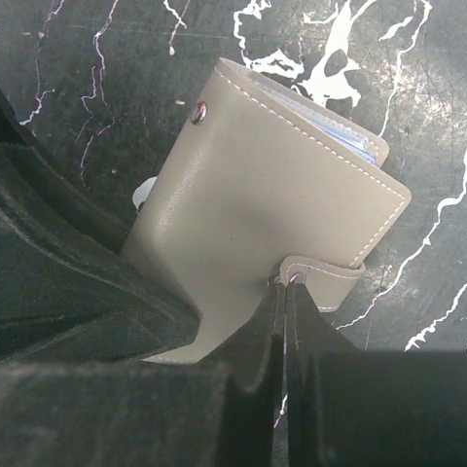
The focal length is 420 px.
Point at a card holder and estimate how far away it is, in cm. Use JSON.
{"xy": [274, 194], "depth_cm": 13.7}
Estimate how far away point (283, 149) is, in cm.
13.0
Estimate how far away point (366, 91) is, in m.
0.150
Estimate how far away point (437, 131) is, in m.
0.152
